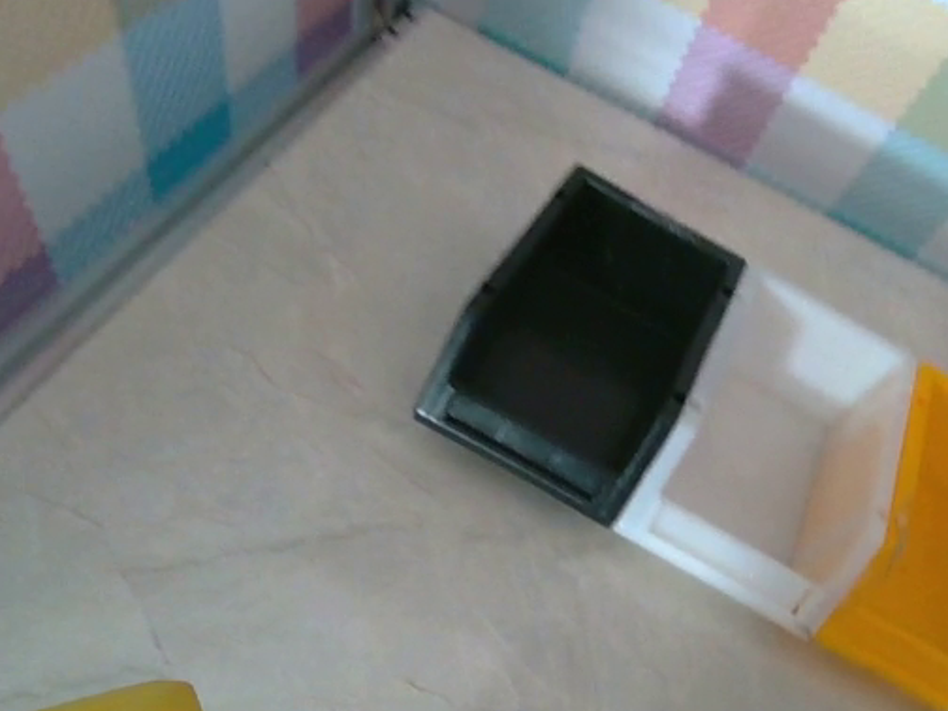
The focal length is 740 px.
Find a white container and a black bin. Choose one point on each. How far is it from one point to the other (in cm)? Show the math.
White container: at (764, 495), depth: about 46.3 cm
Black bin: at (568, 363), depth: about 46.7 cm
Difference in the image plane: about 14.8 cm
Depth difference = 46.7 - 46.3 = 0.4 cm
Total distance = sqrt(difference in the image plane^2 + depth difference^2) = sqrt(14.8^2 + 0.4^2) = 14.8 cm
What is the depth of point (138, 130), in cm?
44.4
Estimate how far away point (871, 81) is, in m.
0.566
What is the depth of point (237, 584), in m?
0.346
